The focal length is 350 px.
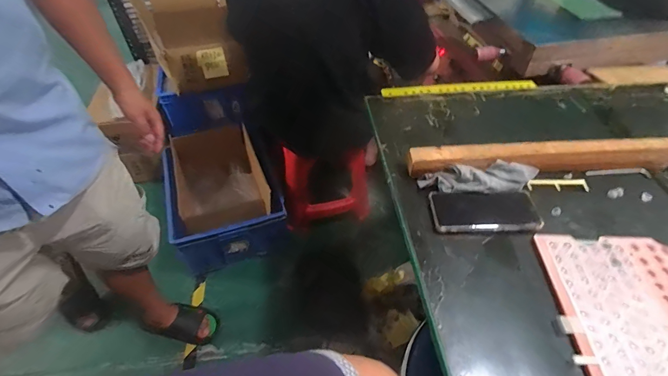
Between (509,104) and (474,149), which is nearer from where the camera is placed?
(474,149)

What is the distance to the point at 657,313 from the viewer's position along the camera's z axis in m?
0.446

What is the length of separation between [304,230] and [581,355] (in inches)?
39.12

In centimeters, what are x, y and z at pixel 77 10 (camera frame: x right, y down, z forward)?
(-51.5, -35.7, 69.8)

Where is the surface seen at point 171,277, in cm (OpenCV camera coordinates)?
(-58.1, 32.2, 124.2)

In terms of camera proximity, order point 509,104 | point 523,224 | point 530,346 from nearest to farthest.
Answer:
point 530,346, point 523,224, point 509,104

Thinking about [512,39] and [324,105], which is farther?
[324,105]

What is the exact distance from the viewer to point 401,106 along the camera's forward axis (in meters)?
0.729

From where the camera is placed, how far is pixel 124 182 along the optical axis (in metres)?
0.816

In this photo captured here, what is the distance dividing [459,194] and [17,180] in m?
0.725

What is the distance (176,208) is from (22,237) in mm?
661

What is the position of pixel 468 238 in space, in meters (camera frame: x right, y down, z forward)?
(0.202, 0.076, 0.521)

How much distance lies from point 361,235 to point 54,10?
1.109 metres

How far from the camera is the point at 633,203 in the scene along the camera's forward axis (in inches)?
22.46

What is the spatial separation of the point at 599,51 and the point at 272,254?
116.5 cm

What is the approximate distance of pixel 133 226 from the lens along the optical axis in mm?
820

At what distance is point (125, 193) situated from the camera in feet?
2.688

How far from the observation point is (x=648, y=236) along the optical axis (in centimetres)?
52.6

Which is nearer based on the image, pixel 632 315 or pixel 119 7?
pixel 632 315

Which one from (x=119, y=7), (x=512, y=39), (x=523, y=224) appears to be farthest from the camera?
(x=119, y=7)

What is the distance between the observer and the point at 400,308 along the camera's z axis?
3.626 ft

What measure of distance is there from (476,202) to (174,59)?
1260 mm

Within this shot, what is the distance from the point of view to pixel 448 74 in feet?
3.799
